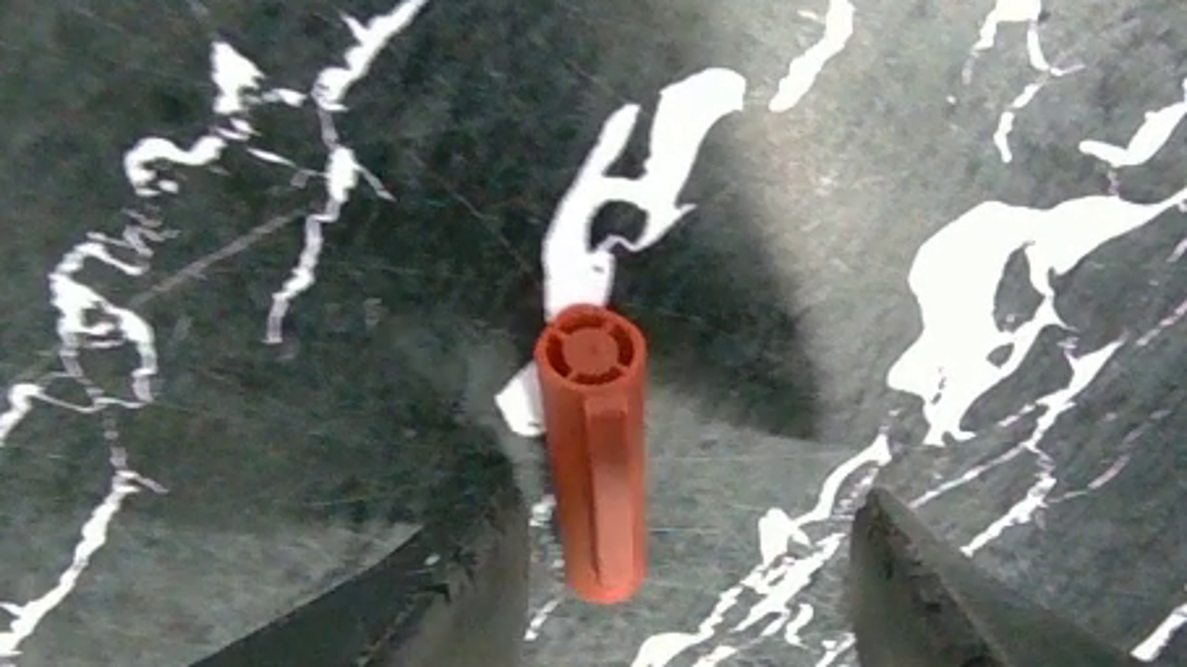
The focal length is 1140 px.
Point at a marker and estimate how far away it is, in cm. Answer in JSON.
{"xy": [594, 343], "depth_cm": 12.8}
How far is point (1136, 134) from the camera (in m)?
0.14
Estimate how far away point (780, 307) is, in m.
0.14
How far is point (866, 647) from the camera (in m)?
0.12
